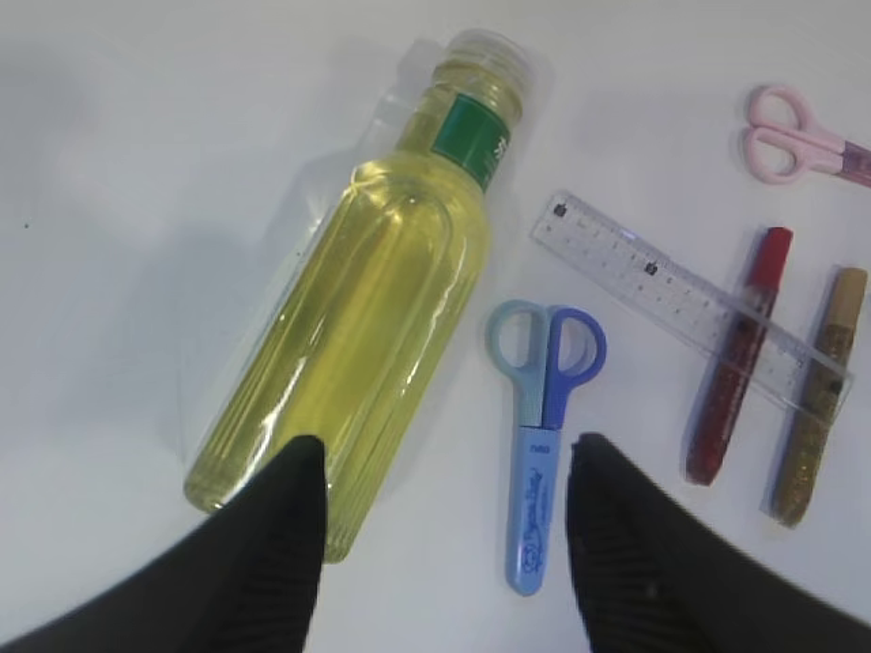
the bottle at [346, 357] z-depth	22 centimetres
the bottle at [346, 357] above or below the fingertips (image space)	above
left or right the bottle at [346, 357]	left
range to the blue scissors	29 centimetres
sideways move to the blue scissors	4 centimetres right
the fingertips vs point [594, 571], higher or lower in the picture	higher
